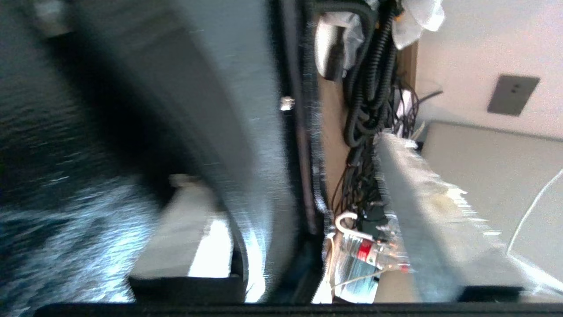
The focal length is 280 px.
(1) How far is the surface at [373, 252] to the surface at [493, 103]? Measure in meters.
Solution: ~0.629 m
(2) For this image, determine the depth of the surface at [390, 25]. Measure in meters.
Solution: ~0.451 m
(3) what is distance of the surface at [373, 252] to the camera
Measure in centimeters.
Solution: ~82.3 cm
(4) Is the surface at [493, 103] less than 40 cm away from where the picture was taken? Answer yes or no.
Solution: no
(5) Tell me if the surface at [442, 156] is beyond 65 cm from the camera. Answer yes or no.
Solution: yes
